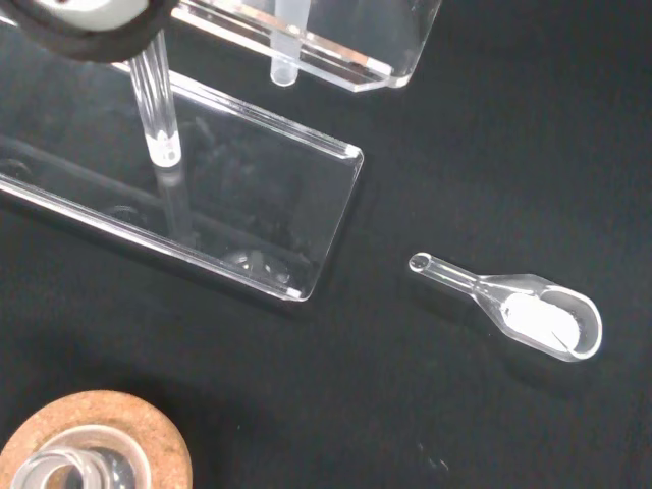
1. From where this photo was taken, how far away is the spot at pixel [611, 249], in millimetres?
Approximately 360 millimetres.
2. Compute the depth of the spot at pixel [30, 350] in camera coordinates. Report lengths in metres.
Approximately 0.29 metres.
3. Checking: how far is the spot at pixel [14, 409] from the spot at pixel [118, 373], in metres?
Approximately 0.05 metres.
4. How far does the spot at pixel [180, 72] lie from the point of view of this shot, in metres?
Approximately 0.35 metres.
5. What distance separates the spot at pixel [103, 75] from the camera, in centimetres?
Approximately 34 centimetres.
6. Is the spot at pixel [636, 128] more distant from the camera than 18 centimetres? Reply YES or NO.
YES.
